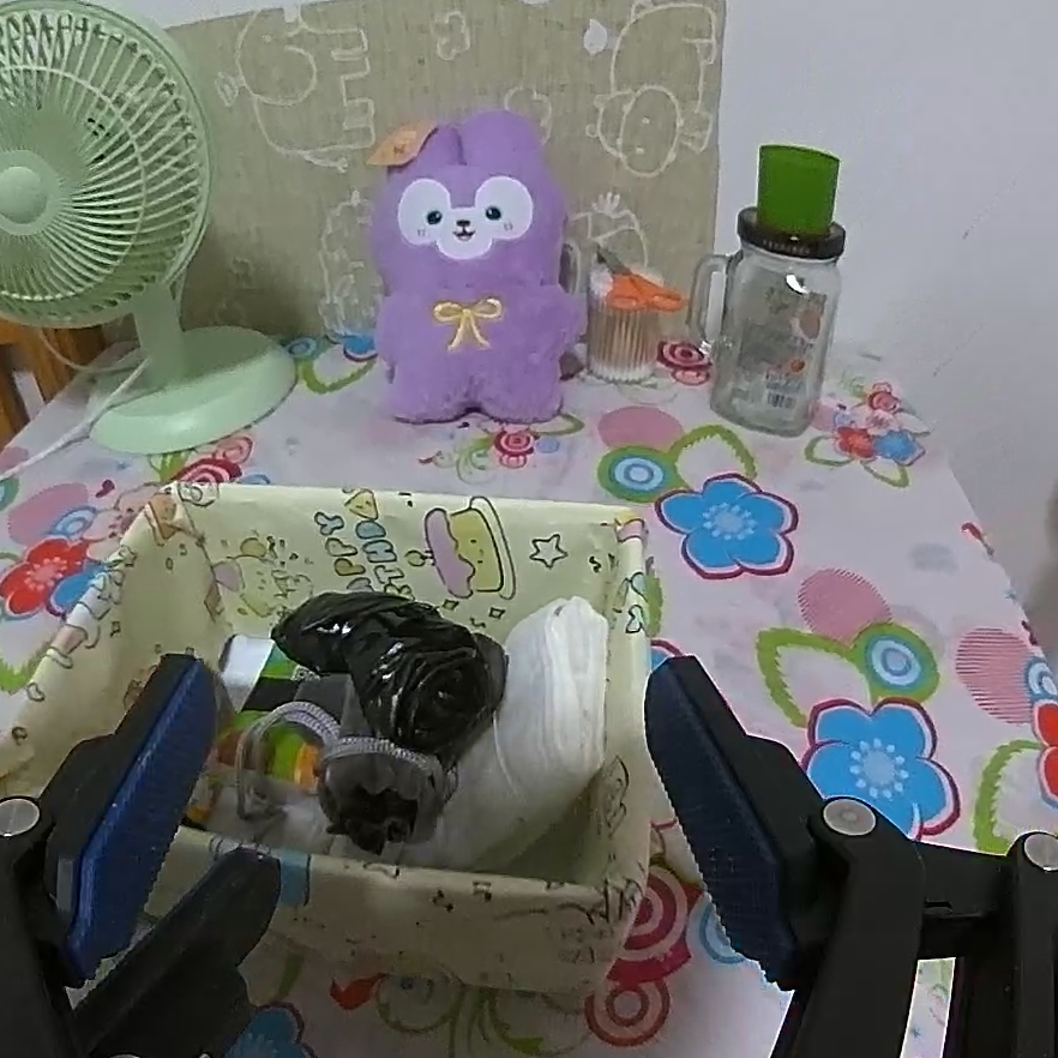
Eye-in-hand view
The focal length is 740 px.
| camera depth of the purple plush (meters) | 0.47 |
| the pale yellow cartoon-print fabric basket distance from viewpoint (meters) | 0.32 |
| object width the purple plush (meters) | 0.12 |
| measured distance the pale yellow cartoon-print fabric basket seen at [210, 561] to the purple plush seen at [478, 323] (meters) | 0.24 |
